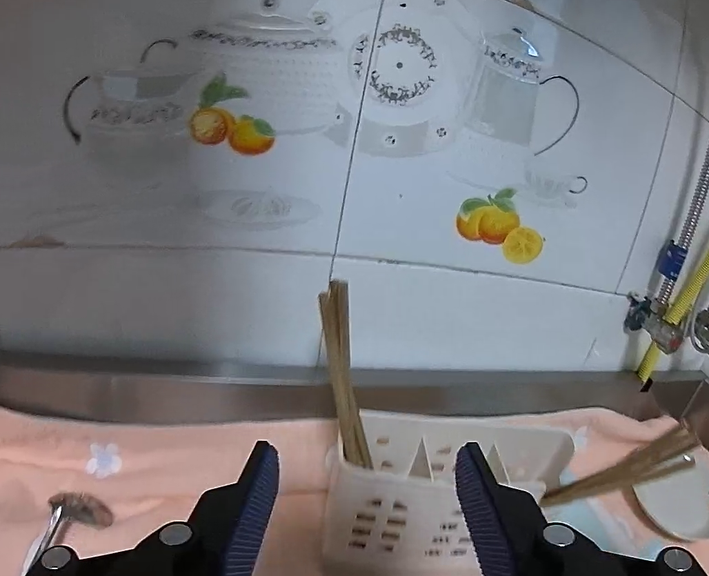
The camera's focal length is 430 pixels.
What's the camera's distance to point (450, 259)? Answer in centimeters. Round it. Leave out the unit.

38

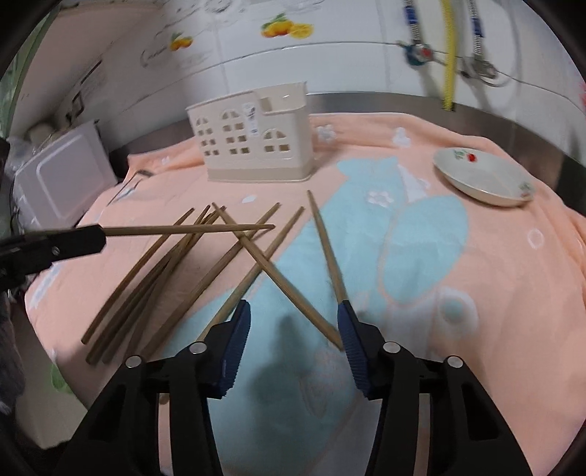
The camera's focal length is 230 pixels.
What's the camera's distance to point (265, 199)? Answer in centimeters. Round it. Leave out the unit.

29

